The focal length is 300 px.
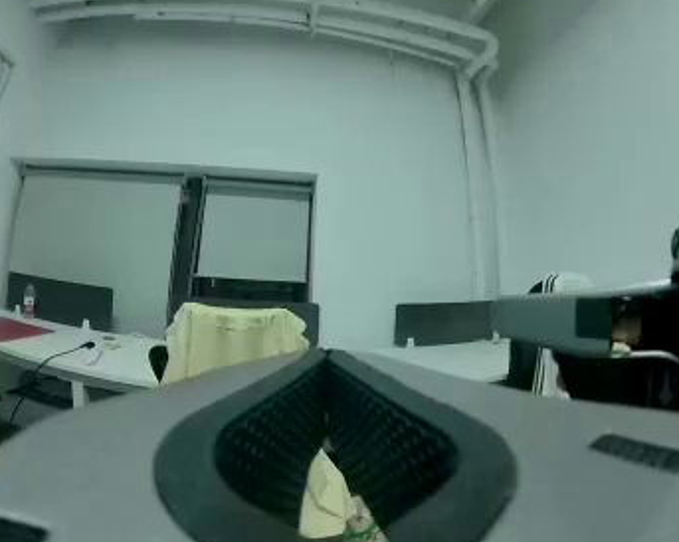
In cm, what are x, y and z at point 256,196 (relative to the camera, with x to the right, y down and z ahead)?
(-53.5, -46.6, 182.8)

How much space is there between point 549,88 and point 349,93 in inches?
53.47

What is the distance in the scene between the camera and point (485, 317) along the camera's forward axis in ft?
5.918

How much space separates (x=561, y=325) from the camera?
0.138 meters

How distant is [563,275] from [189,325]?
1.300 meters

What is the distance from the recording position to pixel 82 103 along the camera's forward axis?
139.8 cm

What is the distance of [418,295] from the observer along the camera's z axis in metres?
1.837

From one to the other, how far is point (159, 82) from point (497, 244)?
2.539 meters

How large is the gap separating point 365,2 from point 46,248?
2.587 metres

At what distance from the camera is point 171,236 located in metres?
1.671

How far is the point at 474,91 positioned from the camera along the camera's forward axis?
1989 mm

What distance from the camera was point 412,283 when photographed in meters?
1.830

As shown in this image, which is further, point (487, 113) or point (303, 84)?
point (487, 113)

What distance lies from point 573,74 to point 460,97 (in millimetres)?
824

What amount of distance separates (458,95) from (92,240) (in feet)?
9.126

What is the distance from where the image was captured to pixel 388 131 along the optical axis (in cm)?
183.1

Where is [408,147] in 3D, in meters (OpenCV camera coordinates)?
(0.473, -0.813, 1.856)

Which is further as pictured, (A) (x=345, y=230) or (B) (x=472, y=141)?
(B) (x=472, y=141)

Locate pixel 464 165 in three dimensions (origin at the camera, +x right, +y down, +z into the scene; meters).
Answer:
(0.894, -0.721, 1.942)

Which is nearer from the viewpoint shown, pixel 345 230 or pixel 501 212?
pixel 345 230

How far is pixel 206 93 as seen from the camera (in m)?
1.583
